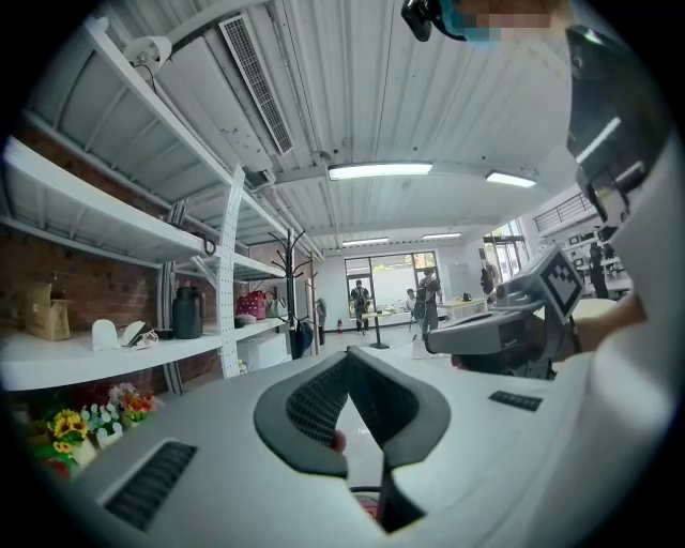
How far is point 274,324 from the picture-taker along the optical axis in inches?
45.30

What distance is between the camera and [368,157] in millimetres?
1814

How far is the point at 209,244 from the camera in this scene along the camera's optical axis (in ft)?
1.905

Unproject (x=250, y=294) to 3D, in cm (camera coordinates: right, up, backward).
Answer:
(-79.7, -18.1, -125.1)

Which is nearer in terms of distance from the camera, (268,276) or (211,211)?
(211,211)

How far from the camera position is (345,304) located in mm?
4886

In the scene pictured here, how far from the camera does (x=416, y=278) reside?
16.476 ft

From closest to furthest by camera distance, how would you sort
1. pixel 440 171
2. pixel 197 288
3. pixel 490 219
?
1. pixel 197 288
2. pixel 440 171
3. pixel 490 219

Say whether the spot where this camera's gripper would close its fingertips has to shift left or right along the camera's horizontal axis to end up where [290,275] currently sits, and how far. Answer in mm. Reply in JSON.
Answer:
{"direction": "left", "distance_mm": 411}

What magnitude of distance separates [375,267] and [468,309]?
372.8cm

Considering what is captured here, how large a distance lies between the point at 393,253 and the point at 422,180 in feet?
9.801

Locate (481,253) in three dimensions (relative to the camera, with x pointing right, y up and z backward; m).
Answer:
(5.200, 0.784, -5.049)

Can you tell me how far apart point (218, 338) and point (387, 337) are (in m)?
3.950

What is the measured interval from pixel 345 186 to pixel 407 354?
10.184 feet

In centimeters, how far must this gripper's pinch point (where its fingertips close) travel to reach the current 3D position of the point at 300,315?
231.6

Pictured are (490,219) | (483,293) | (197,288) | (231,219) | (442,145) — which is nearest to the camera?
(197,288)

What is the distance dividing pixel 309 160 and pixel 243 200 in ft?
4.423

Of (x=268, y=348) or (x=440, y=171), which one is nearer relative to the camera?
(x=268, y=348)

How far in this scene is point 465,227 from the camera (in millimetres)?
3926

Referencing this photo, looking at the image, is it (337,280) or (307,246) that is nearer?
(307,246)

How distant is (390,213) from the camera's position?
340.2 cm

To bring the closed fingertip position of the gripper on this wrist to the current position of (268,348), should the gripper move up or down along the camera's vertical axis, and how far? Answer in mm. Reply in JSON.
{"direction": "down", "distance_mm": 532}

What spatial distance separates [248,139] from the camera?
3.381 ft

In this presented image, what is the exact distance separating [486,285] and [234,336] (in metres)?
7.035

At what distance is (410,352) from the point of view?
2705 mm

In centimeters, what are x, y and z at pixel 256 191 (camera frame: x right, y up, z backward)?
(-106.5, 99.8, -167.5)

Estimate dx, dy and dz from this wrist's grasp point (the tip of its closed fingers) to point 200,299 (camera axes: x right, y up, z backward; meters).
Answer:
(-0.607, -0.053, -0.424)
